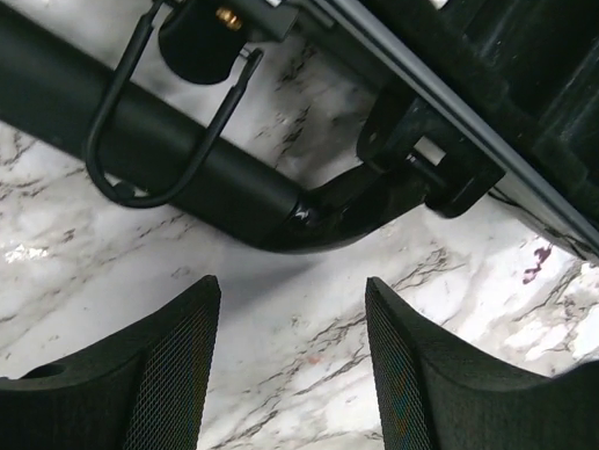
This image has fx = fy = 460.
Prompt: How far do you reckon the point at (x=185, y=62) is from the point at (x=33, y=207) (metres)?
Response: 0.064 m

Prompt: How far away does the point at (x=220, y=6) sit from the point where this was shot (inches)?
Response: 3.5 in

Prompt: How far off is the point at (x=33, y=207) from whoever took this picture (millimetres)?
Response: 130 mm

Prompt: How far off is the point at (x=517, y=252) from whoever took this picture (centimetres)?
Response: 19.9 cm

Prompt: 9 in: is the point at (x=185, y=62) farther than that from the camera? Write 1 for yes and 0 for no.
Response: 0

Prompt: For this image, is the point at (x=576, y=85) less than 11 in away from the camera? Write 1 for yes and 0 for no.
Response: 1

